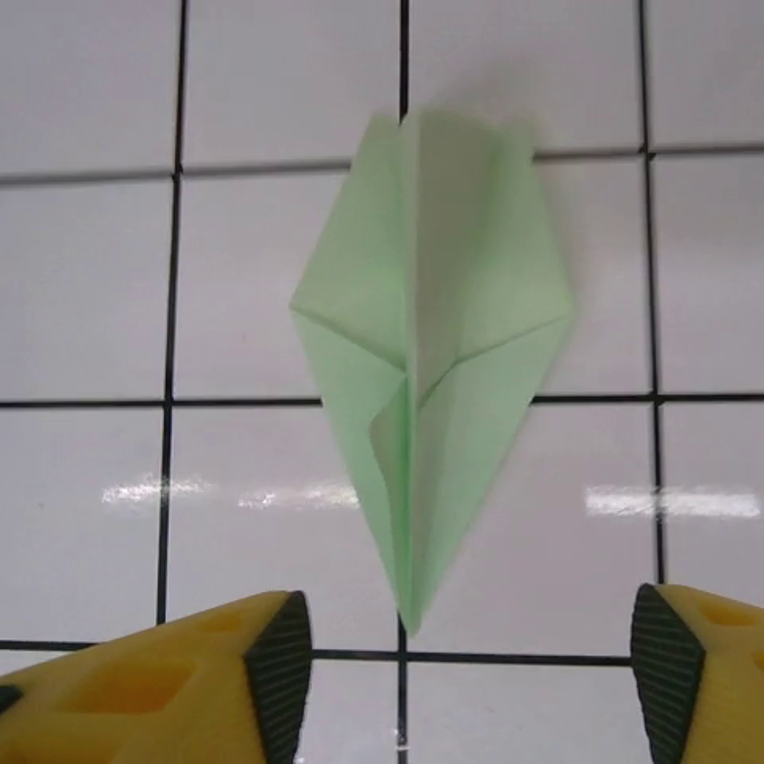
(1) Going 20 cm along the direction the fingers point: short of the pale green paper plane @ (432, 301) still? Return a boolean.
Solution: False
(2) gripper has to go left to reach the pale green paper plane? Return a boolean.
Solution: True
